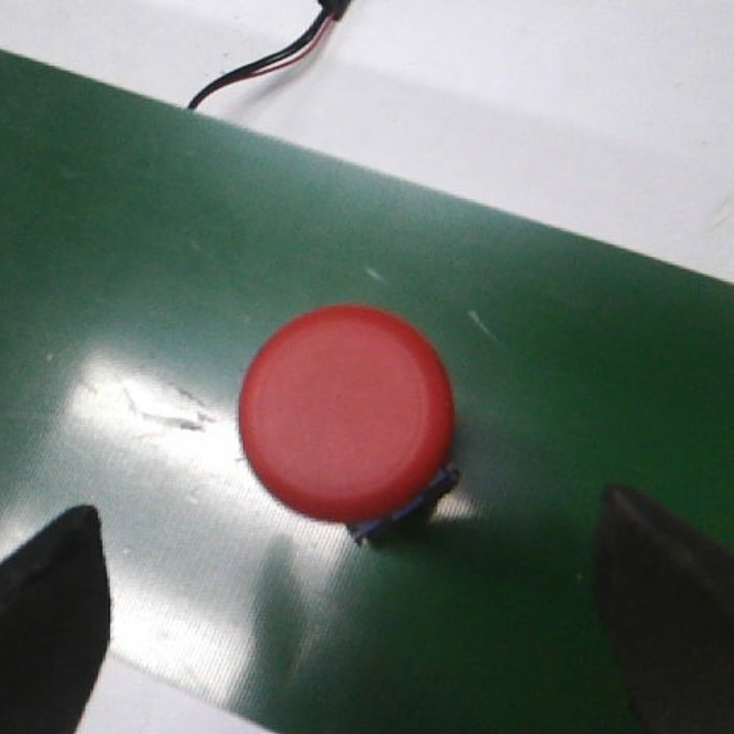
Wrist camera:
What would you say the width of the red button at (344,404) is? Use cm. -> 3.4
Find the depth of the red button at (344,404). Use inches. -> 4.6
